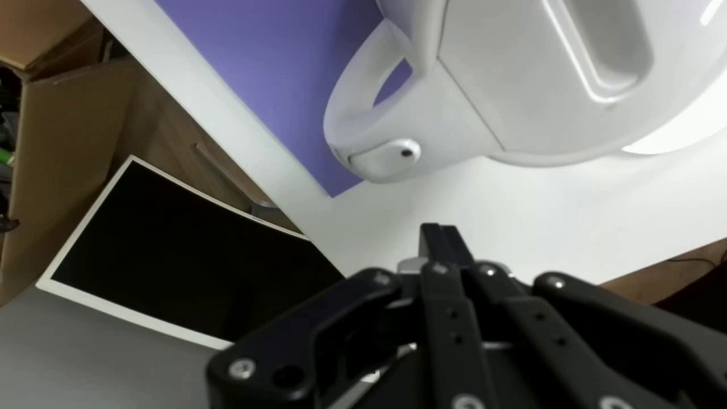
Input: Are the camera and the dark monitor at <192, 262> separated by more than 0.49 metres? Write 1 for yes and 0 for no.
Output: 1
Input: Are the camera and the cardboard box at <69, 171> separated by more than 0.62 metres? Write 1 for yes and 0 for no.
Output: 1
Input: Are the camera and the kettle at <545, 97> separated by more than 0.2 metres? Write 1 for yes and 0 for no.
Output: 0
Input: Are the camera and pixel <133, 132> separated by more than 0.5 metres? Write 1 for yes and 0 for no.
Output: 1
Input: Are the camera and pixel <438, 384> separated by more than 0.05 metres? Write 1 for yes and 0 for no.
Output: 1
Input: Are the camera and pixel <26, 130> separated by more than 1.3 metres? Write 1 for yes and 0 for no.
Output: 0
